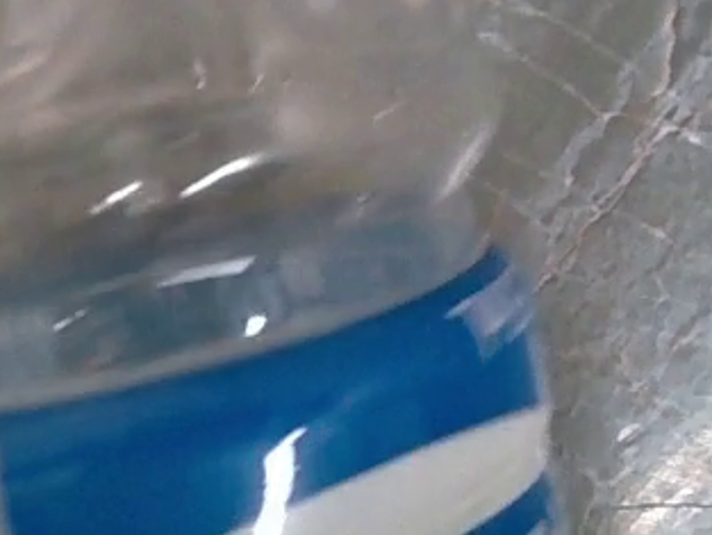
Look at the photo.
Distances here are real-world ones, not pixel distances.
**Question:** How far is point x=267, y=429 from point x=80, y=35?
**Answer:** Around 58 mm, point to point.

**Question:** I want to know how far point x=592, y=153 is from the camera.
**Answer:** Roughly 113 mm from the viewpoint.

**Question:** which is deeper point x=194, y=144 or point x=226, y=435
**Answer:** Point x=194, y=144, by depth.

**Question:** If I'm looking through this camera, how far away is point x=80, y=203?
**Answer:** Looks like 106 mm.

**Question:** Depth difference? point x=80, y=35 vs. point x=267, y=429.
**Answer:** Something like 32 mm.

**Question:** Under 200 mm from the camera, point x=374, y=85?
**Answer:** Yes

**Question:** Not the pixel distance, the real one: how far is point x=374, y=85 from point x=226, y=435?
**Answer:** Around 54 mm, point to point.

